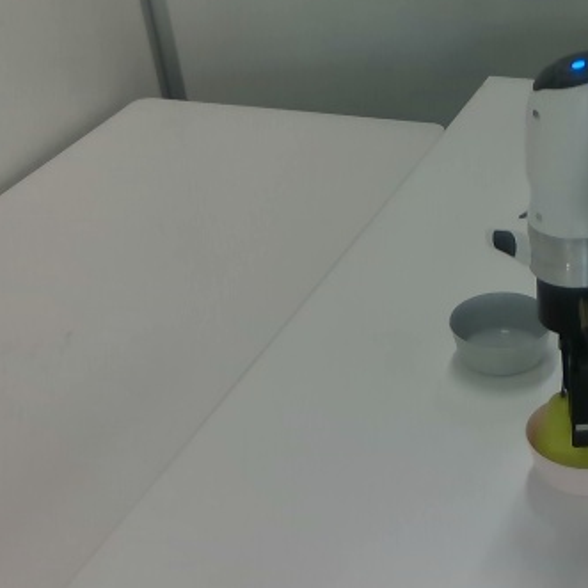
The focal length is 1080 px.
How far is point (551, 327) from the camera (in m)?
0.950
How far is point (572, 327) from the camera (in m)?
0.938
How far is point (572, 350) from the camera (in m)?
0.951
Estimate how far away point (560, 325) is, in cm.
94.2
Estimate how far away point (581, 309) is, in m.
0.926
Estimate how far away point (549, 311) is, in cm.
94.3
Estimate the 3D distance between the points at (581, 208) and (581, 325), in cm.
11.4
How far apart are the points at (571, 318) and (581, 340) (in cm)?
2.4
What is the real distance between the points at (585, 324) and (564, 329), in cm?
2.0
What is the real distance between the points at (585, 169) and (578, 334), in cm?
16.0
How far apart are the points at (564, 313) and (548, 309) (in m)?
0.017
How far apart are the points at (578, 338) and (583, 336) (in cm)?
0.5
